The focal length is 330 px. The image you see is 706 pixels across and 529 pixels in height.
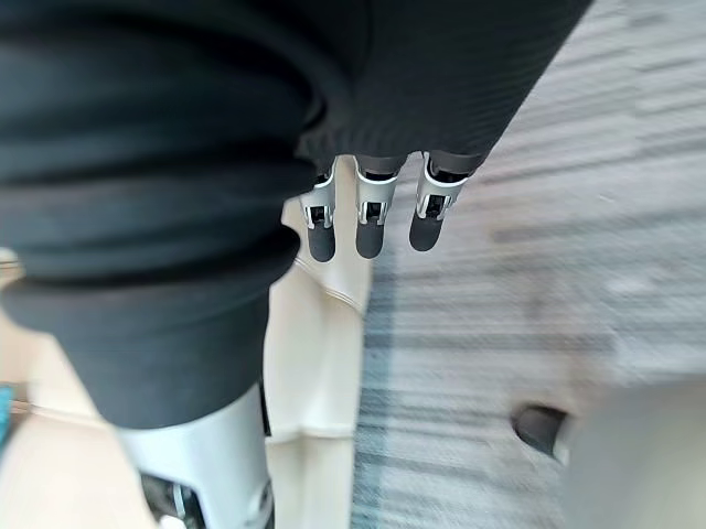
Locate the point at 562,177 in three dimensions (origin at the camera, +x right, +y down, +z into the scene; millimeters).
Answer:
(399, -185, 611)

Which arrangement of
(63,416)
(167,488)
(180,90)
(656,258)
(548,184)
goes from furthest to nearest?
(548,184) > (656,258) > (63,416) > (167,488) > (180,90)

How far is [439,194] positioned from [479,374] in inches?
20.54

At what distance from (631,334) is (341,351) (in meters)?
0.45

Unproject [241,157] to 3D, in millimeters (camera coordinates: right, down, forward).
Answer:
(-16, -19, 52)

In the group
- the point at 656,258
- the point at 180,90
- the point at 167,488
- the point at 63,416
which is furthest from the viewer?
the point at 656,258

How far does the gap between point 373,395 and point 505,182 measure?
489mm

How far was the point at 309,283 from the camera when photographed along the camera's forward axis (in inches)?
17.12

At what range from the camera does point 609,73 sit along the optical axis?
0.63 meters

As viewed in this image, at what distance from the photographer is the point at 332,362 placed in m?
0.48

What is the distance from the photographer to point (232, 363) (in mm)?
66

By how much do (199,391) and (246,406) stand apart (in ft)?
0.04

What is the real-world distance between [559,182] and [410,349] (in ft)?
1.36

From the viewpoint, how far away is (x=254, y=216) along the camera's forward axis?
0.06 metres

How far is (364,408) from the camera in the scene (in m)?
0.65

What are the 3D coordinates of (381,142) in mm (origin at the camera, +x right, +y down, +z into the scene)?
(9, -34, 82)

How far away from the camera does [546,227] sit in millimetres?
597

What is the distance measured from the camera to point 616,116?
606 mm

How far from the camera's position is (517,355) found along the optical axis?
1.848 feet

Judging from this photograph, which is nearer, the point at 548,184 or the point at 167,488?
the point at 167,488

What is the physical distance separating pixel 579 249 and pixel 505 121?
0.60 meters

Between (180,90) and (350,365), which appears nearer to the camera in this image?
(180,90)
